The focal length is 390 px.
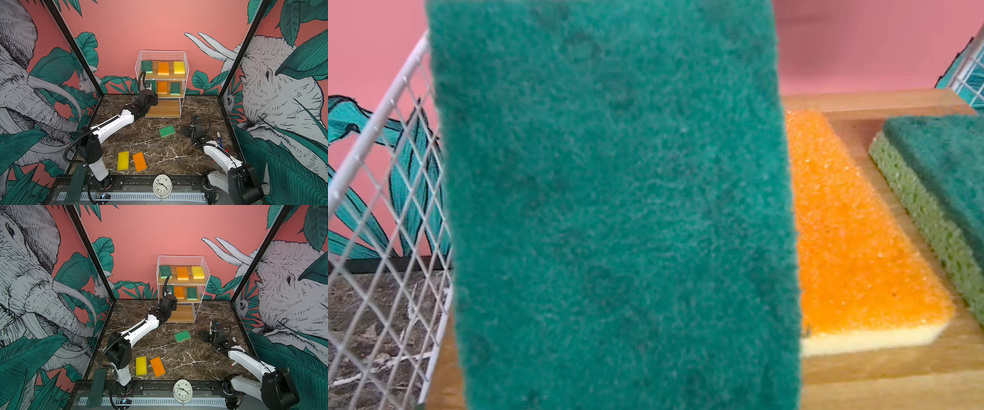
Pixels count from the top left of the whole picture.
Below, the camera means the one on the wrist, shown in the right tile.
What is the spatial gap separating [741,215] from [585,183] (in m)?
0.031

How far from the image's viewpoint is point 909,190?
187 mm

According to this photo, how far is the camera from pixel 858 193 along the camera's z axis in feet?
0.542

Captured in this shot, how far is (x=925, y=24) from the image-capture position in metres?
0.379

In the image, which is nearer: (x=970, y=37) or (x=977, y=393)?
(x=977, y=393)

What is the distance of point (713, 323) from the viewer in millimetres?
77

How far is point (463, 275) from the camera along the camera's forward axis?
0.235ft

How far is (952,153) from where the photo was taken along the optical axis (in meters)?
0.186

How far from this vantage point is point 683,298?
7.6 cm

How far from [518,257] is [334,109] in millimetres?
399

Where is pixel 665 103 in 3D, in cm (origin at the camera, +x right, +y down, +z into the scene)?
(0.2, -1.8, 7.6)

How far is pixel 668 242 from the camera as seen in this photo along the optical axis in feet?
0.250

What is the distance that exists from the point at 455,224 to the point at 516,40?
0.035 m

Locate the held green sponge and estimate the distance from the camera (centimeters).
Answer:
(613, 224), 7.5 centimeters

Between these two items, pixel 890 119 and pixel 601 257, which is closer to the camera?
pixel 601 257

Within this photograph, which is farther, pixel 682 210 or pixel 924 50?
pixel 924 50

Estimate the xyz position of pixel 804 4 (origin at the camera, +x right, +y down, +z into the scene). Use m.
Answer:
(0.129, -0.162, 0.352)
